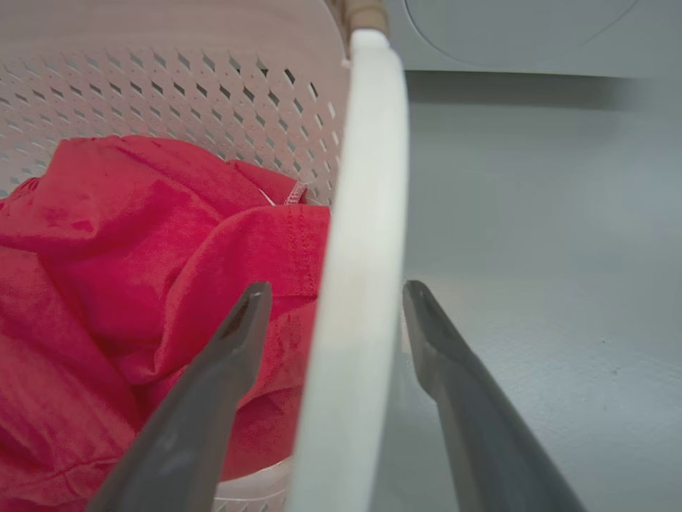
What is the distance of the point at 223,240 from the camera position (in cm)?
13.8

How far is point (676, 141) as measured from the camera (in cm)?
21.0

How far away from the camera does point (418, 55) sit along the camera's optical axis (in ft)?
0.731

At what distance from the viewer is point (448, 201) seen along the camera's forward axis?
223 mm

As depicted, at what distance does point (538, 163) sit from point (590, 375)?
0.130m

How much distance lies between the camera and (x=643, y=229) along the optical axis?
19.6 centimetres

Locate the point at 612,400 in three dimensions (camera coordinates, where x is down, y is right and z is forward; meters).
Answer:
(0.075, 0.141, 0.170)

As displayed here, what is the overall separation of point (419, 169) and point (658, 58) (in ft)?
0.519

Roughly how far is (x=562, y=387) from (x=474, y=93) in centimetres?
19.7

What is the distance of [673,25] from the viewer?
18.5cm

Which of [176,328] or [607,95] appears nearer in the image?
[176,328]

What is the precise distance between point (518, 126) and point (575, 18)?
0.062 meters

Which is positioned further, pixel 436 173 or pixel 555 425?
pixel 436 173

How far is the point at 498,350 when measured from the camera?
189mm

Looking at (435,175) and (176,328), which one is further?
(435,175)

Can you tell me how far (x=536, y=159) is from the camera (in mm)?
223

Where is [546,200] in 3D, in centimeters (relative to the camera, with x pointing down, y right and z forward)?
(-3.4, 12.6, 21.3)

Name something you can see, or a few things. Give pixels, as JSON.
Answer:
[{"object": "red garment", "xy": [109, 249]}]
